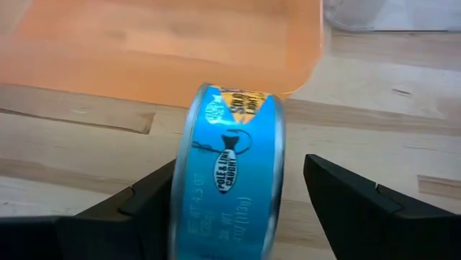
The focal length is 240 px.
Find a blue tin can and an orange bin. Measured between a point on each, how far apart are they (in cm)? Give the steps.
Blue tin can: pixel (227, 177), depth ≈ 7.6 cm
Orange bin: pixel (135, 50), depth ≈ 19.4 cm
Gap across the image ≈ 11.2 cm
Depth gap = 19.4 − 7.6 = 11.8 cm
Straight-line distance = √(gap across the image² + depth gap²) = √(11.2² + 11.8²) = 16.3 cm
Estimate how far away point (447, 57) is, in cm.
18.7
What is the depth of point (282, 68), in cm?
18.4
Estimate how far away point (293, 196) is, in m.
0.150
